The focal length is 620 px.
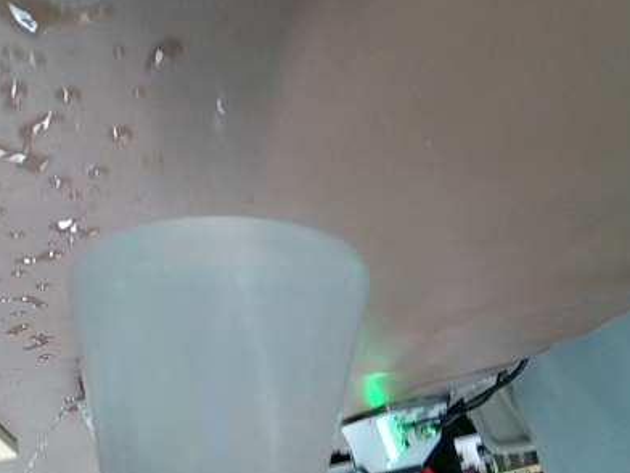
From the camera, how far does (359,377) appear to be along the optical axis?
910 millimetres

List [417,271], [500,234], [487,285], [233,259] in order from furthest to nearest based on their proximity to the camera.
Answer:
[487,285] → [417,271] → [500,234] → [233,259]

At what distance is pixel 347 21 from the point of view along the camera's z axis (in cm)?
24.7

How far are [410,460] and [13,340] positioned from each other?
0.947 meters

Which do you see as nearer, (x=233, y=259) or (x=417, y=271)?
(x=233, y=259)

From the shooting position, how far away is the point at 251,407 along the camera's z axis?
114mm

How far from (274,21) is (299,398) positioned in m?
0.162

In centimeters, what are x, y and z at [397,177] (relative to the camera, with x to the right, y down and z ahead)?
(4.9, -3.5, 37.6)

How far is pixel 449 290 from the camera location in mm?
611

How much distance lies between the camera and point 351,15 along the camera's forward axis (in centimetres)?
24.5

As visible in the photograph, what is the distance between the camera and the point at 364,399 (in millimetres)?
1108

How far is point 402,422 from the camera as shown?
4.021 feet

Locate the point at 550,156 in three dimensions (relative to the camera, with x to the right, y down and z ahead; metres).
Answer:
(0.147, -0.050, 0.403)

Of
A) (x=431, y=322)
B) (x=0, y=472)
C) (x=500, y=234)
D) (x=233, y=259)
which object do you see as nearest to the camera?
(x=233, y=259)

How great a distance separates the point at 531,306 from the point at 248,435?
0.696 metres

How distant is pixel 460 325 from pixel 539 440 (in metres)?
1.561

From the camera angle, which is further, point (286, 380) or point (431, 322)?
point (431, 322)

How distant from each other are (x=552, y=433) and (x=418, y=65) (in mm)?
2014

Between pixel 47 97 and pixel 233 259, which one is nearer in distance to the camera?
pixel 233 259

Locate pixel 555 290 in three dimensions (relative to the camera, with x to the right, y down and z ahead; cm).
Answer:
(26.7, 6.0, 71.0)

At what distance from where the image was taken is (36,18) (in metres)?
0.205

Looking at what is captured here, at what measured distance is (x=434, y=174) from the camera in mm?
383

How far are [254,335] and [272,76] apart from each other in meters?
0.173
